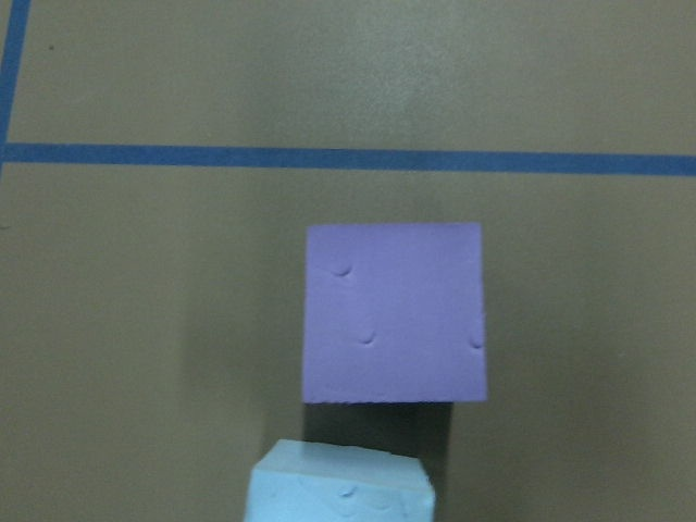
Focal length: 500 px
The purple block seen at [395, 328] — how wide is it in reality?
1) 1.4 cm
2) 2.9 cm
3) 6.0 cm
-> 3
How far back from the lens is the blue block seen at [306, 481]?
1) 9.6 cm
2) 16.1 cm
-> 2
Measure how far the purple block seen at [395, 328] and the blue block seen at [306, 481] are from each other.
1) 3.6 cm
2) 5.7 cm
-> 2
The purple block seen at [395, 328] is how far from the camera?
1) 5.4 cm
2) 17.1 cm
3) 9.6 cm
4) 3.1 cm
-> 2
